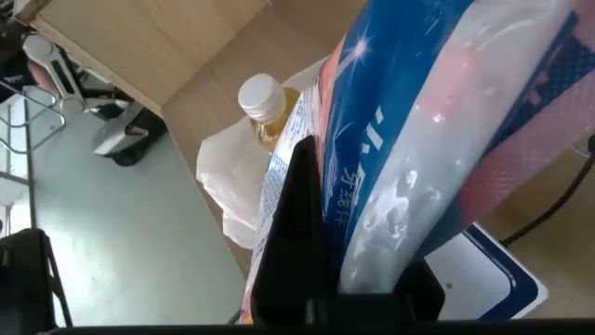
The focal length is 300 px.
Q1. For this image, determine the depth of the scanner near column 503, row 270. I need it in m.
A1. roughly 0.281 metres

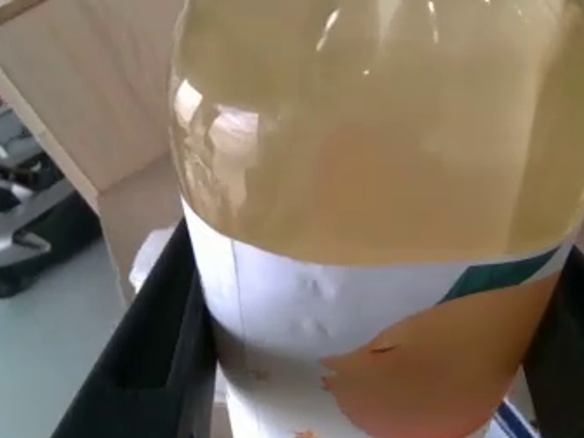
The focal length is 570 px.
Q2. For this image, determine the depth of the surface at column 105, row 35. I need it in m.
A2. roughly 0.702 metres

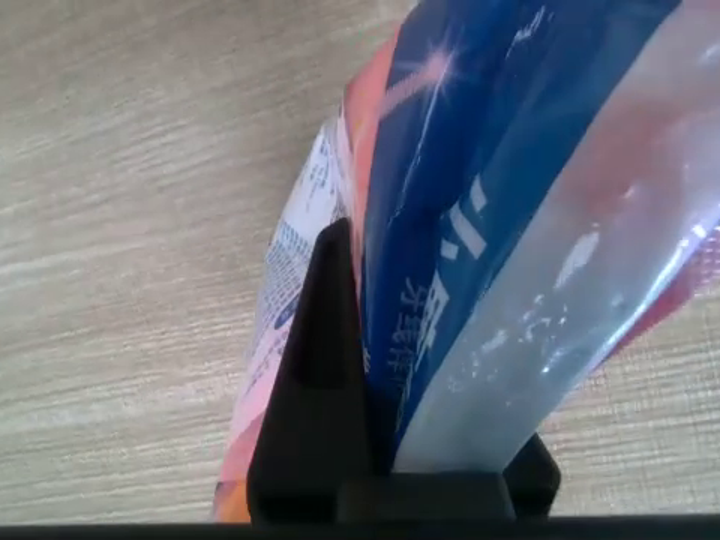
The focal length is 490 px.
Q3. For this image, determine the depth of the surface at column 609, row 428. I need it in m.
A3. roughly 0.228 metres

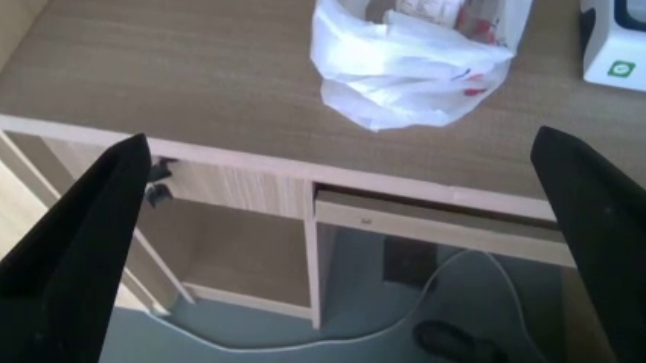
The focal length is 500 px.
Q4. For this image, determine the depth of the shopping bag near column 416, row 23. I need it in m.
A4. roughly 0.347 metres

